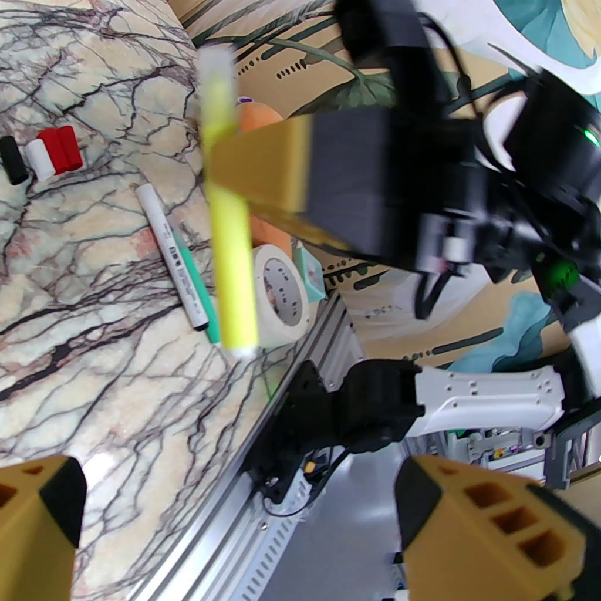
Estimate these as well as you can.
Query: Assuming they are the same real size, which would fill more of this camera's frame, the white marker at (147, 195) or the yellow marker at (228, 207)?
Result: The yellow marker.
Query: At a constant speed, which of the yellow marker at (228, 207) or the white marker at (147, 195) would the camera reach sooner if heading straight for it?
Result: The yellow marker.
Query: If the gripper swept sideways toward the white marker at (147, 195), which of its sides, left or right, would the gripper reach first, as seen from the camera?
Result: Right.
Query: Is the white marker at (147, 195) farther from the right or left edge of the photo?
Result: Right.
